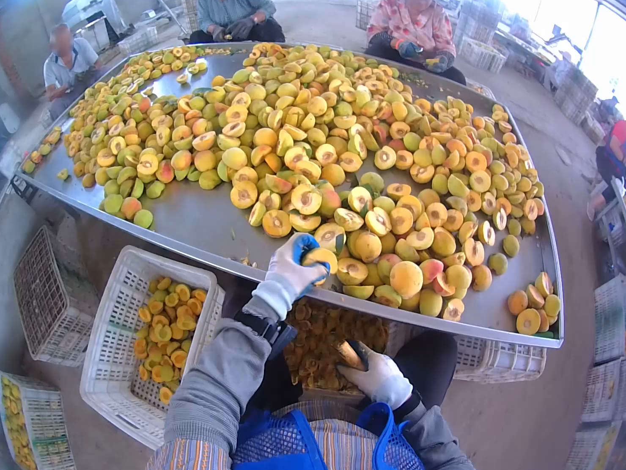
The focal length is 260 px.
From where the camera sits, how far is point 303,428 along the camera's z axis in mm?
253

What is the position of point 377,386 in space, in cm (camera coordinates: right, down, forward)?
(10.3, 23.8, 35.2)

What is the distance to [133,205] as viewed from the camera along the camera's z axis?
0.543 metres

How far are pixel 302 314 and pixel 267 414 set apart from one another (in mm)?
374

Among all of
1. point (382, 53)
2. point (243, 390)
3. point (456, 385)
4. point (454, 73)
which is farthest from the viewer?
point (382, 53)

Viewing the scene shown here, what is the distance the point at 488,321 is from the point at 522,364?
22.5cm

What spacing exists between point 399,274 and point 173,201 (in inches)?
21.86

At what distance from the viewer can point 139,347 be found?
679mm

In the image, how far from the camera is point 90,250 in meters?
0.933

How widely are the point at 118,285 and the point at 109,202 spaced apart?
0.279m

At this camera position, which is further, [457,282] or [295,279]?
[457,282]

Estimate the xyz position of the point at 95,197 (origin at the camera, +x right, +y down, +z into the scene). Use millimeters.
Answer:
(-664, -117, 586)

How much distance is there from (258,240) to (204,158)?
0.862 ft

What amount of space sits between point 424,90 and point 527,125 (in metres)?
1.758

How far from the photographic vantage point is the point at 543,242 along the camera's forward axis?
581 mm

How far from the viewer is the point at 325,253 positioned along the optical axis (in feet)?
1.416

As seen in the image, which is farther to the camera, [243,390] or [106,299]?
[106,299]

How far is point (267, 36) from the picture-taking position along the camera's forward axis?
1.242 meters

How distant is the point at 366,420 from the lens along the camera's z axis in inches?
12.67

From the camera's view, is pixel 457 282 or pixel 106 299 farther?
pixel 106 299

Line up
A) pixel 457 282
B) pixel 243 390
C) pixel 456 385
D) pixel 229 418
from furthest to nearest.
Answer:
pixel 456 385 → pixel 457 282 → pixel 243 390 → pixel 229 418

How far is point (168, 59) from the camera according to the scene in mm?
970

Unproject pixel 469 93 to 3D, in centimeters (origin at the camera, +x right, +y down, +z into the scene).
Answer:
(77.1, -68.9, 96.4)
